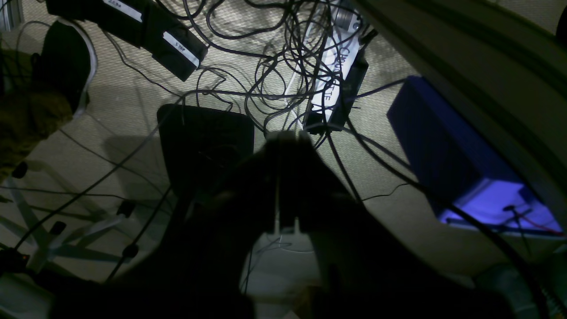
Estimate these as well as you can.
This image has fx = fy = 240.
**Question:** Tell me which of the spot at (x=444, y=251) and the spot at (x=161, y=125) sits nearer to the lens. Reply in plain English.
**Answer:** Of the spot at (x=444, y=251) and the spot at (x=161, y=125), the lower depth value goes to the spot at (x=161, y=125).

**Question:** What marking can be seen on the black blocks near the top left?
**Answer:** They have white labels with dark print on them.

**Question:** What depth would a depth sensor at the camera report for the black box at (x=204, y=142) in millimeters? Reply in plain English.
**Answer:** The black box at (x=204, y=142) sits 775 mm from the camera.

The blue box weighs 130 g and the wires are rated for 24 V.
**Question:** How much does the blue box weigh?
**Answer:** The blue box weighs 130 g.

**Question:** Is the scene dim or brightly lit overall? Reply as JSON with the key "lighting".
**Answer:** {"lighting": "dim"}

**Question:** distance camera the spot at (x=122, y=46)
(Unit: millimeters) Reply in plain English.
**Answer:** Measured from the camera, the spot at (x=122, y=46) is 615 mm away.

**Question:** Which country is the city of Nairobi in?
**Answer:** Kenya

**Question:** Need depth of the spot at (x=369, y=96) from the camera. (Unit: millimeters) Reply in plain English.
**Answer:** Seen from the camera, the spot at (x=369, y=96) lies at a depth of 693 mm.

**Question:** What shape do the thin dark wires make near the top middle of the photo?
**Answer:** They form a messy tangle of loops and curves.

